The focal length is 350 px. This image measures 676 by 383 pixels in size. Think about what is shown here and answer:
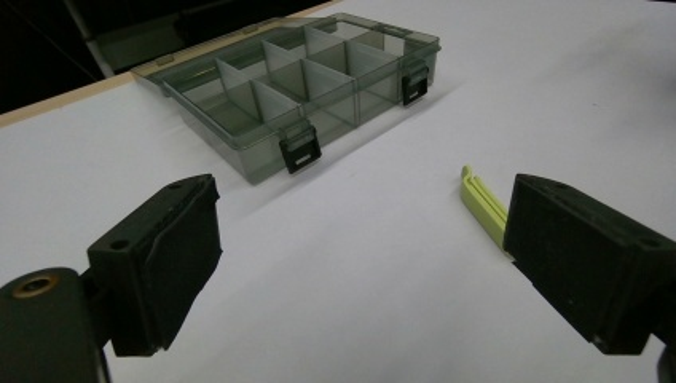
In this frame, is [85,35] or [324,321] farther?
[85,35]

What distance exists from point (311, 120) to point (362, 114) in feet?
0.17

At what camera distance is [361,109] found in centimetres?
26.5

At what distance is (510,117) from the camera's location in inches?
10.54

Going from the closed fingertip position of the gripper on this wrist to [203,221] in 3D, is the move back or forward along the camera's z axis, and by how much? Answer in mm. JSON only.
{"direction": "back", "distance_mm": 25}

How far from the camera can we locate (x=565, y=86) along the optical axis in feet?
0.97

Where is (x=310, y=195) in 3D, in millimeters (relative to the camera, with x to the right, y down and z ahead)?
(-18, 2, 223)

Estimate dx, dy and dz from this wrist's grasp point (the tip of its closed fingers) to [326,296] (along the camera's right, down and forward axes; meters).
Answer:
(-0.016, 0.044, 0.056)

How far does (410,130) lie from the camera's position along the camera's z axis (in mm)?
266

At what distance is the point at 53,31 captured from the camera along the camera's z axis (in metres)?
1.28

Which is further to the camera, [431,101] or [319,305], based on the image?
[431,101]

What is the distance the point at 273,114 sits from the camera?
0.26m

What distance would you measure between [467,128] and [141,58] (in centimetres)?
149.4

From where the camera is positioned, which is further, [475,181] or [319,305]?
[475,181]

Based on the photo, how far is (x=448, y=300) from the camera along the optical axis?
162 mm

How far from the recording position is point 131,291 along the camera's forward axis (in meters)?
0.06

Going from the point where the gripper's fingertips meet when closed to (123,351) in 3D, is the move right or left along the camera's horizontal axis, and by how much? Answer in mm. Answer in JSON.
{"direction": "left", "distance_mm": 52}

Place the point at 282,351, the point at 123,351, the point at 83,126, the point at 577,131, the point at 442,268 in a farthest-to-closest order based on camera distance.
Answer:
the point at 83,126 → the point at 577,131 → the point at 442,268 → the point at 282,351 → the point at 123,351

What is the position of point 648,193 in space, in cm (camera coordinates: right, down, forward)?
(18.0, 0.1, 20.0)

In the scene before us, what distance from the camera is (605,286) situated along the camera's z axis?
0.07 meters

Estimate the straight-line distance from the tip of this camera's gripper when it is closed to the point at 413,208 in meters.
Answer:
0.10

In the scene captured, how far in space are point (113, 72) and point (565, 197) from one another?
1.67 meters

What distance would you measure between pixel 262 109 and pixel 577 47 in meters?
0.33

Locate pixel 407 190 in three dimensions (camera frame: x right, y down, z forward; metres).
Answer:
(0.043, -0.001, 0.218)

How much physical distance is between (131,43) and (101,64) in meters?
0.15

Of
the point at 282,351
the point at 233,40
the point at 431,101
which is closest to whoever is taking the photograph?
the point at 282,351

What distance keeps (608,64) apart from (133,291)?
1.335 ft
